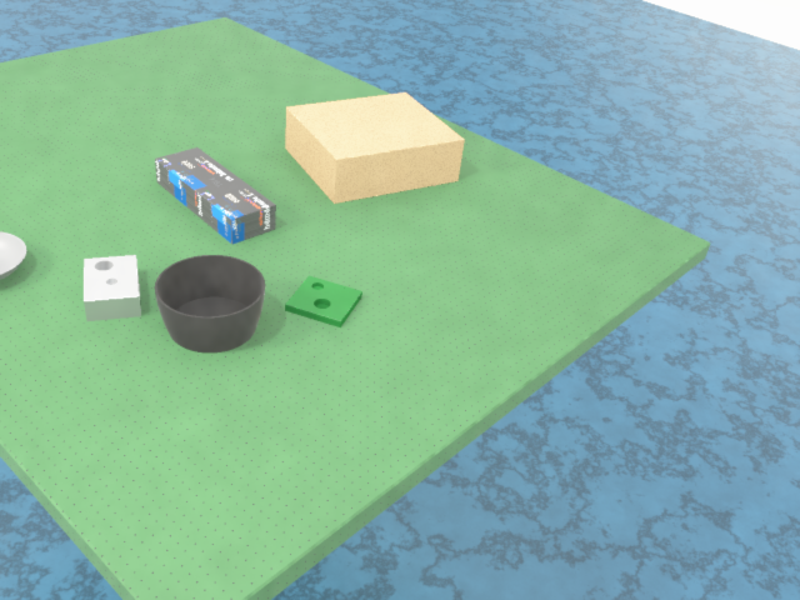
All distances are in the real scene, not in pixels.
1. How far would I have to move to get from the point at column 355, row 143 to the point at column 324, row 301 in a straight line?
~305 mm.
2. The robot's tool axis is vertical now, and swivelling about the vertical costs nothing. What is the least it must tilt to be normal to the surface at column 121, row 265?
~0°.
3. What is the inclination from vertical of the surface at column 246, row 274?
~7°.
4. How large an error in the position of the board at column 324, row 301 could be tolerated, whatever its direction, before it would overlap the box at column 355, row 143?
~197 mm.
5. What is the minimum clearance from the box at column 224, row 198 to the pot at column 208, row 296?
~109 mm.
